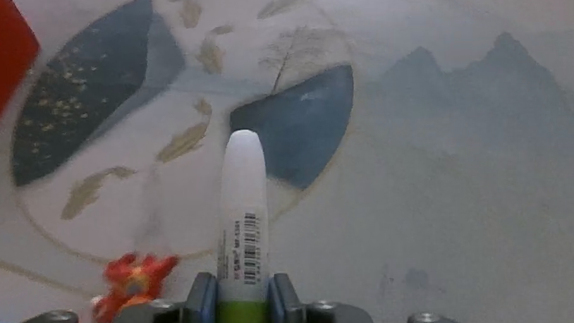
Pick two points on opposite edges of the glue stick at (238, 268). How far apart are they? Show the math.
Physical size ≈ 1.4 cm
Endpoints: (218, 268), (268, 269)
Size in pixels = √((268 - 218)² + (269 - 268)²) = 50 px
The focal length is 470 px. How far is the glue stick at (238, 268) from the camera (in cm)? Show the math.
Depth = focal length × physical size / size in pixels = 470 × 1.4 / 50 = 13.2 cm
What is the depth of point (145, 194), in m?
0.271
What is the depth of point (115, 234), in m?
0.261
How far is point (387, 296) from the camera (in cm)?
21.3
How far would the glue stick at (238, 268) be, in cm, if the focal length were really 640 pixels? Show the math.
Depth = focal length × physical size / size in pixels = 640 × 1.4 / 50 = 17.9 cm
